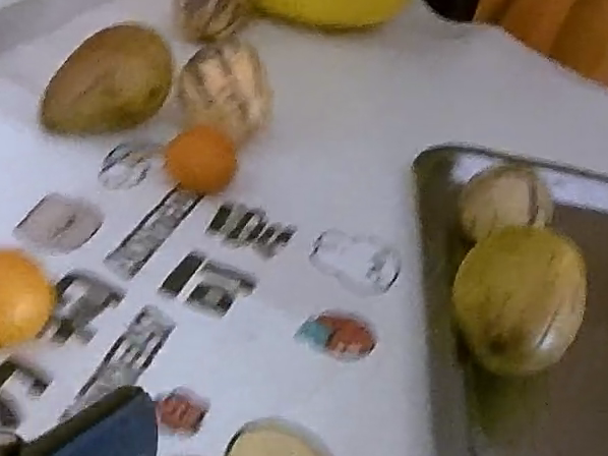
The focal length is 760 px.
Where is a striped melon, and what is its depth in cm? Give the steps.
Position in the image: (224, 81)
Endpoints: (209, 46), (241, 142)
Size in pixels = √((241 - 209)² + (142 - 46)²) = 101 px
True size ≈ 5.2 cm
Distance = focal length × true size / size in pixels = 760 × 5.2 / 101 = 39.1 cm
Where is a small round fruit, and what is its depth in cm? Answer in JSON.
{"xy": [3, 297], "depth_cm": 21.9}
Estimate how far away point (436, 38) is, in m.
0.644
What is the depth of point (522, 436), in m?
0.274
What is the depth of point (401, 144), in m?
0.452
